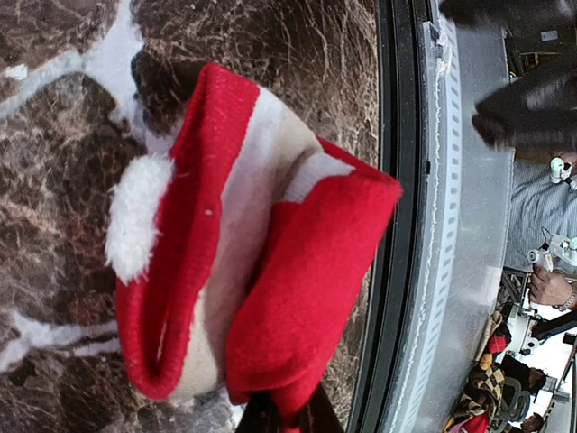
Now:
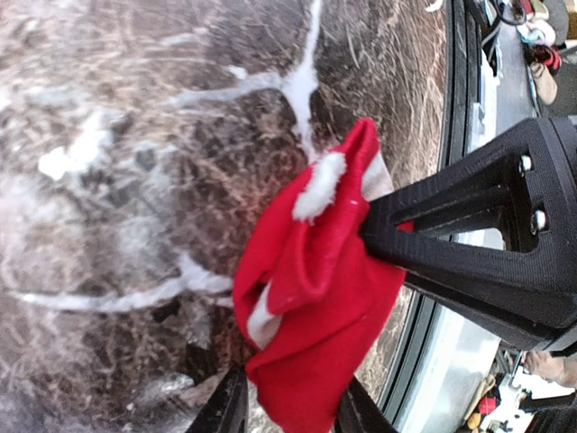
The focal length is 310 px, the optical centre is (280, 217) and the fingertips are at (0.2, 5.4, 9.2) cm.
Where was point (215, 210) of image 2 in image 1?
[30, 254]
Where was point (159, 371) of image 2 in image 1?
[45, 429]
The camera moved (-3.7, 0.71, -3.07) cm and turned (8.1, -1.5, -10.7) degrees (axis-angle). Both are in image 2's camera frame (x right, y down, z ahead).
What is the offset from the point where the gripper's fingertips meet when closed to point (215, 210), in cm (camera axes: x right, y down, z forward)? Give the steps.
Same point in image 1: (30, 254)
Lens distortion: too large to triangulate
Depth ≈ 8.3 cm
Right of the camera = (x − centre x) × depth / focal length = (215 − 280) × 8.3 / 310 = -1.7 cm
Down from the camera = (y − centre y) × depth / focal length = (210 − 217) × 8.3 / 310 = -0.2 cm
From the fingertips = (right, down, depth) − fingertips = (-1.7, -0.2, 8.3) − (0.2, 5.4, 9.2) = (-1.9, -5.6, -0.9) cm
Between the fingers? no
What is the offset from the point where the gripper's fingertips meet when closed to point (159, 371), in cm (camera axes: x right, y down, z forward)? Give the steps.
Same point in image 1: (45, 429)
Lens distortion: too large to triangulate
Depth ≈ 7.7 cm
Right of the camera ≈ -3.5 cm
Down from the camera ≈ 4.4 cm
From the fingertips = (right, down, depth) − fingertips = (-3.5, 4.4, 7.7) − (0.2, 5.4, 9.2) = (-3.7, -1.0, -1.5) cm
Between the fingers? maybe
